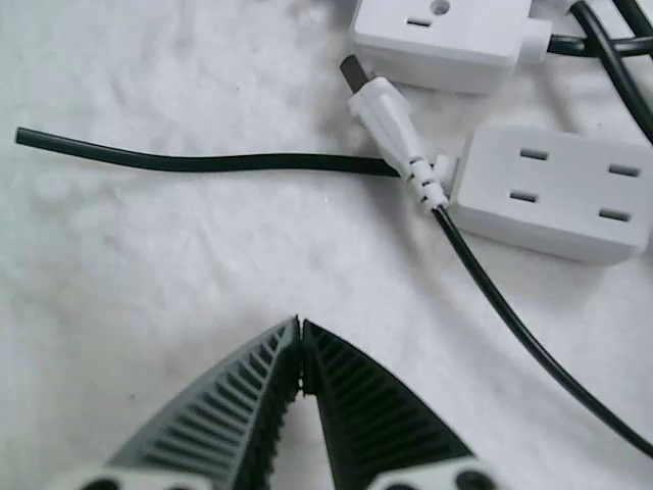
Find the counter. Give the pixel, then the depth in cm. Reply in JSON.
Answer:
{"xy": [154, 265], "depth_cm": 15.0}

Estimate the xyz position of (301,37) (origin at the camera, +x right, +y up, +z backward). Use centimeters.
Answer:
(-0.9, 7.1, -15.6)

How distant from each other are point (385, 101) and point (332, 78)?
28 millimetres

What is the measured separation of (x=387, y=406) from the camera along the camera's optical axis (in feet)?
0.310

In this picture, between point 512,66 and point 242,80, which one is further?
point 242,80

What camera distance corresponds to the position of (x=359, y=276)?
0.460 ft

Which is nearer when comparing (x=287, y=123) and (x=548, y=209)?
(x=548, y=209)

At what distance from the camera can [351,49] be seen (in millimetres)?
153

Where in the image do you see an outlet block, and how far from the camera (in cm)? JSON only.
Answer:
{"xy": [556, 195], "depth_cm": 11.6}

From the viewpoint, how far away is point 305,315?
14.1 cm

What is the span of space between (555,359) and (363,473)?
2.93 inches

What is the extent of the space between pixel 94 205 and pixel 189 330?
0.055m

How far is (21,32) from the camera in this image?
17.3 cm

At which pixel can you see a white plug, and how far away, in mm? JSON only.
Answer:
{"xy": [387, 113], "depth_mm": 133}

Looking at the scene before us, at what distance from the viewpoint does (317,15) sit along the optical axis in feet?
0.514

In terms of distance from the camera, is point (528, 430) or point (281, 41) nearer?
point (528, 430)

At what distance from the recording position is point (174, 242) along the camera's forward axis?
150 millimetres

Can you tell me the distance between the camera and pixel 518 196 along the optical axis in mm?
119

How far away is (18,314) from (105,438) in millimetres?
51

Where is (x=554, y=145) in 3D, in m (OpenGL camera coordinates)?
(0.058, 0.026, -0.119)
